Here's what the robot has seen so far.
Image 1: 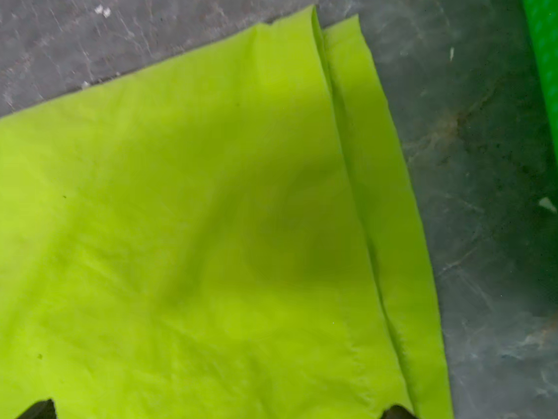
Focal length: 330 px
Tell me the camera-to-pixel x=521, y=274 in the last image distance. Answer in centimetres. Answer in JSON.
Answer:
{"value_cm": 18.2}
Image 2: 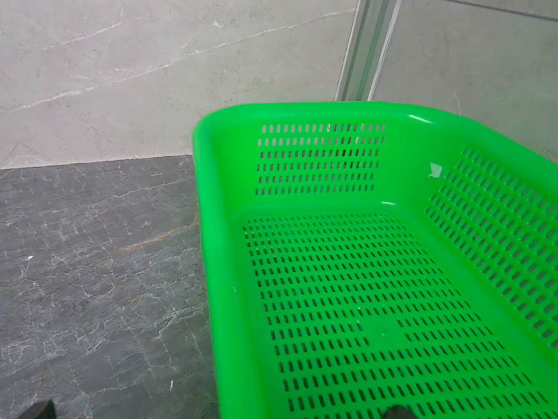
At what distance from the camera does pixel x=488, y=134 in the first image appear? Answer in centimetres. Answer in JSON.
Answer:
{"value_cm": 19.5}
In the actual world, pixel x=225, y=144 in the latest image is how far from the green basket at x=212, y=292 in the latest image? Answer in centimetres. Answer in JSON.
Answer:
{"value_cm": 18.1}
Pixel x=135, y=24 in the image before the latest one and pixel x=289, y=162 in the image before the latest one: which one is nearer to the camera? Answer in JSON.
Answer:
{"value": "pixel x=289, y=162 in the image before the latest one"}
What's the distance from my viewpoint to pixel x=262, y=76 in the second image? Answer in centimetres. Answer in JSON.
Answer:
{"value_cm": 45.3}
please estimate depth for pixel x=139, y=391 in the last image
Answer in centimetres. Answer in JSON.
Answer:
{"value_cm": 19.7}
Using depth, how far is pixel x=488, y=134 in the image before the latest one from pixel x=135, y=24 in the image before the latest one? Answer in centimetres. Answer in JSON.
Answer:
{"value_cm": 22.3}
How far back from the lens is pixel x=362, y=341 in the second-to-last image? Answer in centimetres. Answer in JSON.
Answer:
{"value_cm": 17.4}
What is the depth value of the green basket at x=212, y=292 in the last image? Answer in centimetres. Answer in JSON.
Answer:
{"value_cm": 14.6}
